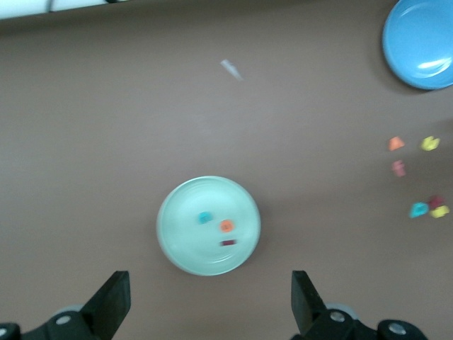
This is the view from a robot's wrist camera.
range to the green plate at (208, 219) from gripper tips (millimeters)	391
